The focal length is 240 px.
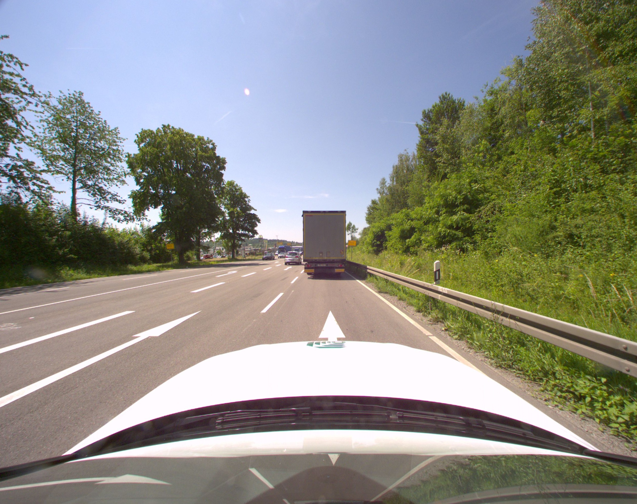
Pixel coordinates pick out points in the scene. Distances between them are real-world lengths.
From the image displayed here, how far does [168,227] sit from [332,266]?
2615 centimetres

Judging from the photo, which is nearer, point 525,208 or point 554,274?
point 554,274

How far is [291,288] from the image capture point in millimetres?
10370

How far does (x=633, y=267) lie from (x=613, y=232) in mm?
2417

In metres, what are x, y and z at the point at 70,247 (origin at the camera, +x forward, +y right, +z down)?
(19.85, -21.01, -0.27)

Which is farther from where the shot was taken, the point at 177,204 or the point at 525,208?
the point at 177,204

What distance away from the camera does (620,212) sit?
6.22 meters

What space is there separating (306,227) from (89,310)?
31.7 ft

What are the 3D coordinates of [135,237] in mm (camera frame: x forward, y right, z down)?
(31429, -24760, -1748)

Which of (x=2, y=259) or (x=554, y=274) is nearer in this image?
(x=554, y=274)

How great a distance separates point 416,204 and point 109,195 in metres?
30.6

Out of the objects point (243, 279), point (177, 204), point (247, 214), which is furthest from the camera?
point (247, 214)

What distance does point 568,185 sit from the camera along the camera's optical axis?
29.3 feet

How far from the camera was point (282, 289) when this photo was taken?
10.2 metres

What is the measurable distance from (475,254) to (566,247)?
2367mm

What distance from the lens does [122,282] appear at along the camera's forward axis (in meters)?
13.1

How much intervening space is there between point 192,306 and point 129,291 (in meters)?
4.89

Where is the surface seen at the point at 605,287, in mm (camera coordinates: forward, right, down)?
(4664, 5538, 715)

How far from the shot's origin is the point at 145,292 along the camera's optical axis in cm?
943

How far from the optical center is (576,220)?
24.4 ft

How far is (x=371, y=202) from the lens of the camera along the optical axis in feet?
189

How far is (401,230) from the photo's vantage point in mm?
19738

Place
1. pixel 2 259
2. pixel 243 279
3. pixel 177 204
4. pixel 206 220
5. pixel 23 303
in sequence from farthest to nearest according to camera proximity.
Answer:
pixel 206 220, pixel 177 204, pixel 2 259, pixel 243 279, pixel 23 303
